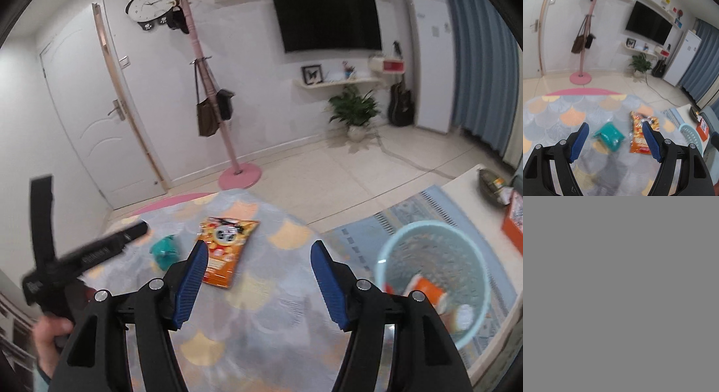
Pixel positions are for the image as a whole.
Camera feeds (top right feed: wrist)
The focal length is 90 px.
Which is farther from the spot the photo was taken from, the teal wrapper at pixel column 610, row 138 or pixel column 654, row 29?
pixel column 654, row 29

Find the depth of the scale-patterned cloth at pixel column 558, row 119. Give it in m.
0.16m

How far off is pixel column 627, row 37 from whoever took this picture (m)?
1.39m

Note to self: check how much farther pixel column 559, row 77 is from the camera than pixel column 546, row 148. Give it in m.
1.18m

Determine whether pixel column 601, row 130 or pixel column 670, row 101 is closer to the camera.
pixel column 601, row 130

